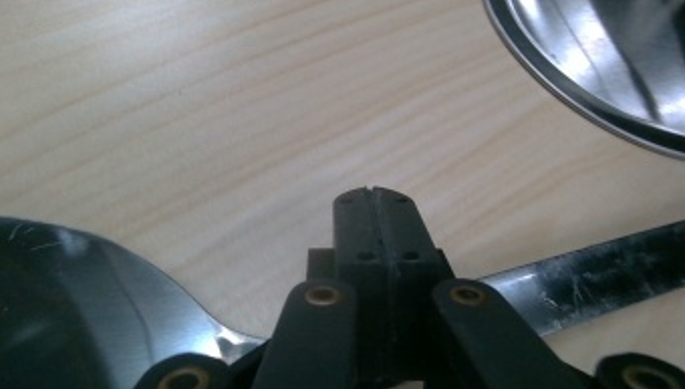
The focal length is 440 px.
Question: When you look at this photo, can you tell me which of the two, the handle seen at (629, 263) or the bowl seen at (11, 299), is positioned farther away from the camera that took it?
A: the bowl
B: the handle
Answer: B

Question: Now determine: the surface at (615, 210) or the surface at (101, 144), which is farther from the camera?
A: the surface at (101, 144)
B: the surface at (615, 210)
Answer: B

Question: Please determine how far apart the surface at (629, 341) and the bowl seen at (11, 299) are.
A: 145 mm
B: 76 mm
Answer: A

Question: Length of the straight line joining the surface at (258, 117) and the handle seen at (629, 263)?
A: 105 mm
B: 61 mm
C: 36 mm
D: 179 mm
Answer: A

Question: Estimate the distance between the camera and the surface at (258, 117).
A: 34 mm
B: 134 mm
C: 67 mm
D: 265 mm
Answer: B

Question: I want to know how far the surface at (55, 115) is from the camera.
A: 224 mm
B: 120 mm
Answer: B

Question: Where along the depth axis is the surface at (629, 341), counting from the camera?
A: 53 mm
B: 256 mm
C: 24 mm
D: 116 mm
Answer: D

